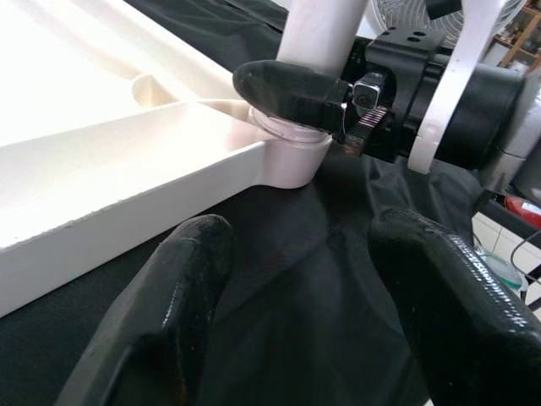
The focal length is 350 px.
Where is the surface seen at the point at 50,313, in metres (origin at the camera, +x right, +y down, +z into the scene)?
(-0.076, 0.038, 0.116)

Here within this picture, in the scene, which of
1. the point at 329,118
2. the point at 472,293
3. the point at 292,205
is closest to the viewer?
the point at 472,293

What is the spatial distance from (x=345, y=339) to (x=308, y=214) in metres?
0.075

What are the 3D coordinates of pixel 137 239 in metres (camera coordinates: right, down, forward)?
(-0.054, 0.015, 0.135)

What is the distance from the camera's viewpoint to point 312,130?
0.574 feet

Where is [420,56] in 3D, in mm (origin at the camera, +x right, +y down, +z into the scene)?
(60, -59, 139)

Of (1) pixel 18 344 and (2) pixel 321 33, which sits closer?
(1) pixel 18 344

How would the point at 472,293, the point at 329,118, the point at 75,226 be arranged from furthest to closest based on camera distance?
the point at 329,118 → the point at 75,226 → the point at 472,293

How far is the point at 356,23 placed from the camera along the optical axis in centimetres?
15.5

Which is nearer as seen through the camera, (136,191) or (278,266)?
(136,191)

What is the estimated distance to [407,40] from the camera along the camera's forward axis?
0.146 meters

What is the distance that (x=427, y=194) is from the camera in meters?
0.265

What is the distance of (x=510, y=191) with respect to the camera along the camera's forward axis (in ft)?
0.479

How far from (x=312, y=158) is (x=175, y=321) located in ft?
0.484

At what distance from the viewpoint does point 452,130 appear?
14.2 cm

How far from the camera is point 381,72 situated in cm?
14.5

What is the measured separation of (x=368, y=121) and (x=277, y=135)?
0.163ft

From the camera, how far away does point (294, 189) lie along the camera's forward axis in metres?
0.219

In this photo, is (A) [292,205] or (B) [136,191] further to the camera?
(A) [292,205]

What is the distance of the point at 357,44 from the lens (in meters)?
0.164

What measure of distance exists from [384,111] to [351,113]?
1.4cm

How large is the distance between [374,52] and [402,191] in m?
0.136

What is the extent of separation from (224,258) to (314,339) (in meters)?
0.092
